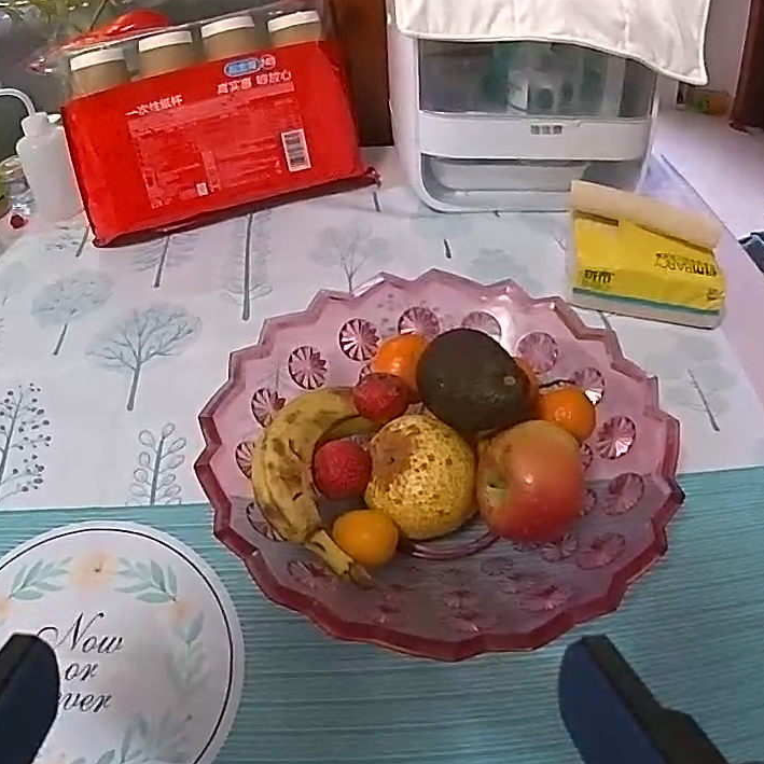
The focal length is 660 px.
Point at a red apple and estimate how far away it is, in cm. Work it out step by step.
Position in the image: (530, 469)
Opposite edges: (527, 540), (532, 420)
Size in the image = sqrt((532 - 527)^2 + (540 - 420)^2) = 120 px
True size: about 6.4 cm
Depth = focal length * true size / size in the image = 660 * 6.4 / 120 = 35.2 cm
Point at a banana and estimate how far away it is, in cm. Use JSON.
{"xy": [285, 449], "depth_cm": 36.4}
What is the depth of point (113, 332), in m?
0.550
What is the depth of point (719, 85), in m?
2.417
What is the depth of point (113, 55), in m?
0.536
